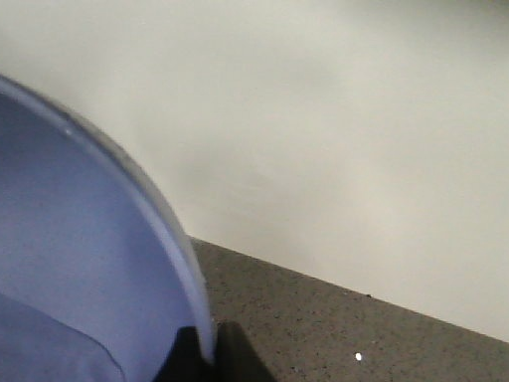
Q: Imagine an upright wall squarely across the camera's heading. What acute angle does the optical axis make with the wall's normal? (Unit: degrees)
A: About 48°
